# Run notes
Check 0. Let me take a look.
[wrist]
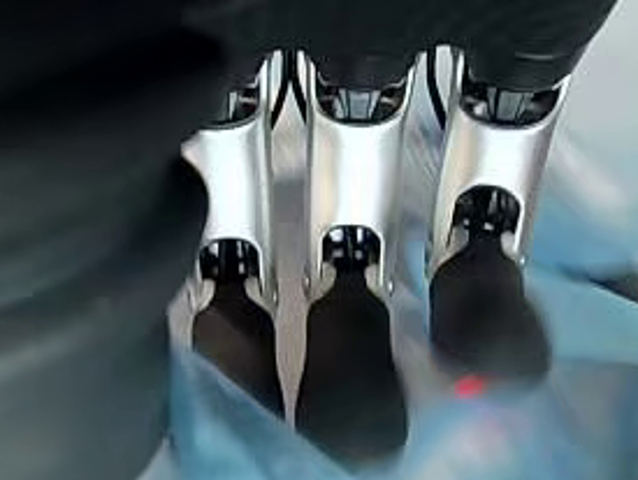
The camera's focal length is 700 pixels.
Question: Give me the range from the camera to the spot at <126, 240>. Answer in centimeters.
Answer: 6 centimeters

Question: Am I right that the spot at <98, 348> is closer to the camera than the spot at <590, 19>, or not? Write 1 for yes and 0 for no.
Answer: 1

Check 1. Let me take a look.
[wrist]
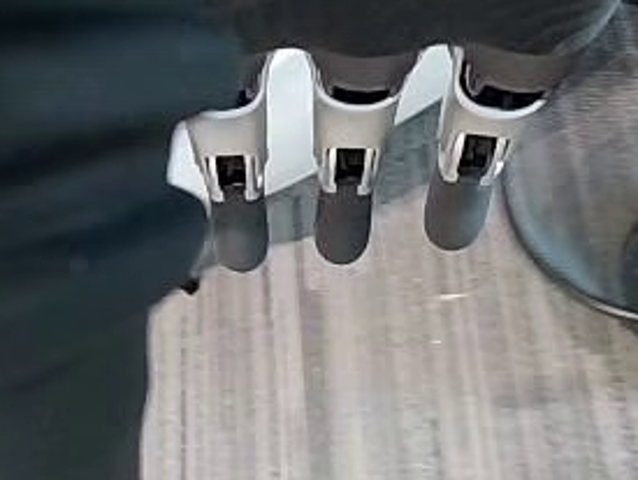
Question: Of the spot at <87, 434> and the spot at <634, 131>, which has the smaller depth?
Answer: the spot at <87, 434>

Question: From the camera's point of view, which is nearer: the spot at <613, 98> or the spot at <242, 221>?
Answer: the spot at <242, 221>

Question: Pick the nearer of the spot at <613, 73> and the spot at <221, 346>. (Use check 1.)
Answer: the spot at <613, 73>

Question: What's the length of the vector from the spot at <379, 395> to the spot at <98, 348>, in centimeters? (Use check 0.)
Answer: 8 centimeters

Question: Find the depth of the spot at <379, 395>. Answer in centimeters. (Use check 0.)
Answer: 13 centimeters

